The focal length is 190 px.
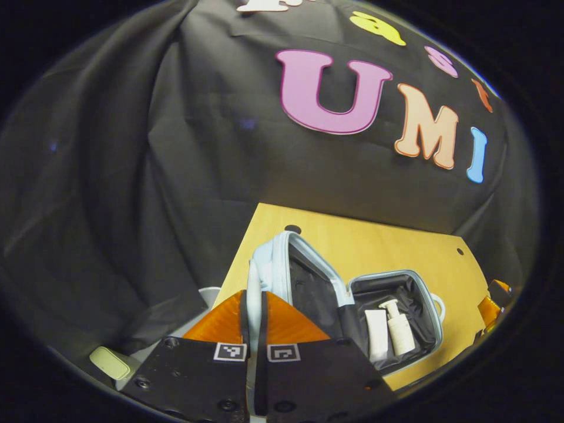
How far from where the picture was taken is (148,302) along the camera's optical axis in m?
0.641

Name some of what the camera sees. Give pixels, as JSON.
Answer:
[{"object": "tube", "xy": [376, 335]}, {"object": "bottle", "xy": [400, 332]}, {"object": "lid", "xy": [274, 258]}]

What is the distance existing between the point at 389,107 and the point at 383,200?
0.373m

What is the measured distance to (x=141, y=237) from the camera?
0.547 meters

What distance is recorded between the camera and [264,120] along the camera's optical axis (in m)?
0.501

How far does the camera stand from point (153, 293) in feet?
2.143

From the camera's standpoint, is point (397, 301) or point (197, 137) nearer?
point (397, 301)

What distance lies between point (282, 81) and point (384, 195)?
21.35 inches

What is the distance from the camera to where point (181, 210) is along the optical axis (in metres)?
0.666

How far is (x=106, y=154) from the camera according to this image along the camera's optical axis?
32.4 centimetres

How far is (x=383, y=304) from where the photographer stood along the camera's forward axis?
346mm

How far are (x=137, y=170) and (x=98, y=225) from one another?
241mm

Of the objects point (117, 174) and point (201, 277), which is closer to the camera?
point (117, 174)

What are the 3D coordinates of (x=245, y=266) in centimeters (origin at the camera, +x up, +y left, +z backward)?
(-15.8, 9.0, -44.9)

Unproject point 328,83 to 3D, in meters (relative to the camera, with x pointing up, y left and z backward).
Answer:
(0.412, -0.146, -0.405)

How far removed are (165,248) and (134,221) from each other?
0.210 m

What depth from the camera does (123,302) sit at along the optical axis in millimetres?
486

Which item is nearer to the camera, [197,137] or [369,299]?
[369,299]
